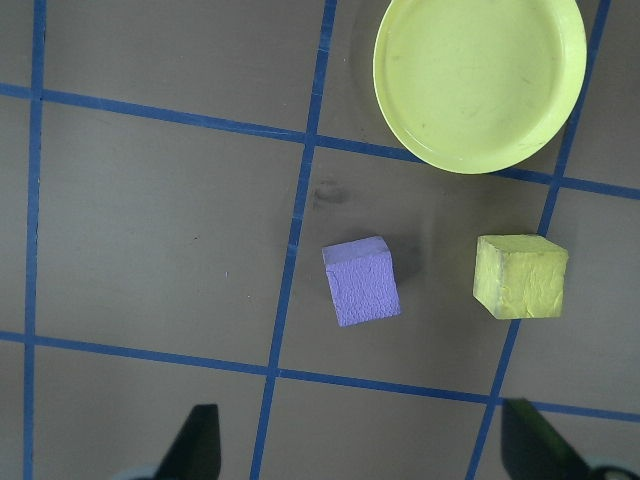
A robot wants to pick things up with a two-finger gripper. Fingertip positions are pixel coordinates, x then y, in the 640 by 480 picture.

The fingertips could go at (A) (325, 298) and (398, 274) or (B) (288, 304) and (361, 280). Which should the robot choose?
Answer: A

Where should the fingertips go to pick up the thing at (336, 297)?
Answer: [[319, 287], [401, 268]]

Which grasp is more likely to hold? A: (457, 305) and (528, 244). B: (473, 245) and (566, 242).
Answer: B

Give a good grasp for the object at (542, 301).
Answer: [[489, 318], [520, 228]]

